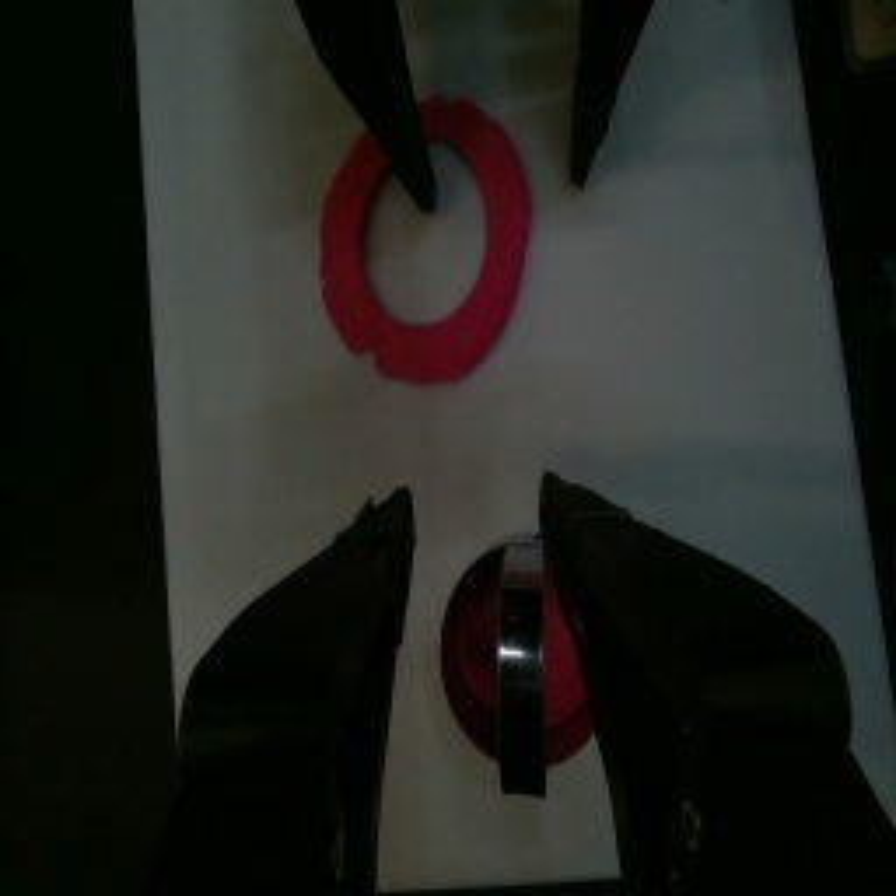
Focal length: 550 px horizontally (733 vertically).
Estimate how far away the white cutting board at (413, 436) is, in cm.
20.6
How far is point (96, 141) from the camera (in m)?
0.244
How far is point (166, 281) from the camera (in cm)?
23.3
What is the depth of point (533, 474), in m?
0.199
